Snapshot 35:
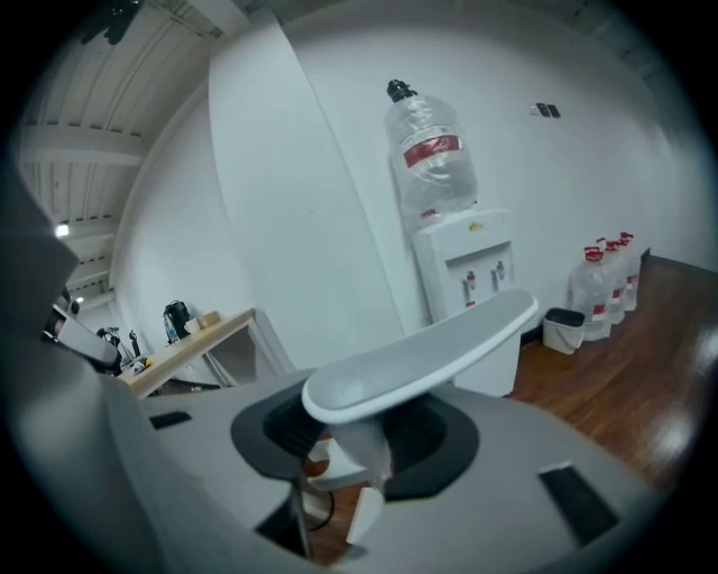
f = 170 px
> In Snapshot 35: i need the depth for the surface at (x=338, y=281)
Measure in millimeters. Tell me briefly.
Roughly 592 mm from the viewpoint.
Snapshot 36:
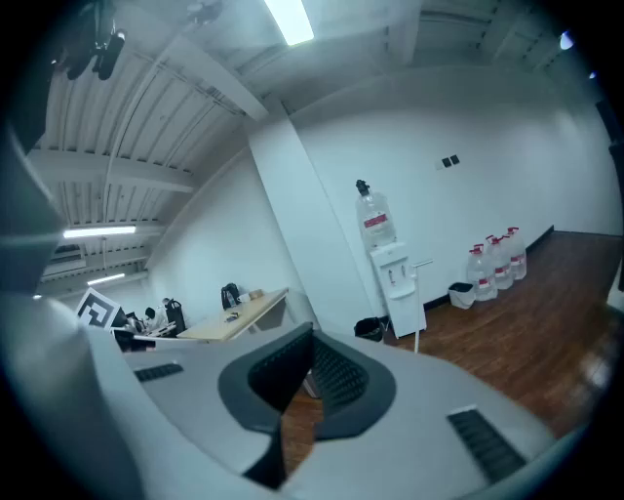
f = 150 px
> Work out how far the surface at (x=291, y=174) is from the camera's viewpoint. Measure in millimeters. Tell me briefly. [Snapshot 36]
The depth is 1322 mm.
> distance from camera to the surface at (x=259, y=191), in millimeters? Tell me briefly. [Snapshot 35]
547 mm.
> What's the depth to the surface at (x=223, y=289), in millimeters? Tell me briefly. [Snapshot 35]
About 1003 mm from the camera.
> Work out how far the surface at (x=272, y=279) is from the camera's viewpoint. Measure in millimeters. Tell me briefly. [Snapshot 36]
Around 1803 mm.
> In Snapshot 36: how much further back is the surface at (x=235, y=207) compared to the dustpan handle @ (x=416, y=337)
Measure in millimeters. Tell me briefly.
1215 mm behind.
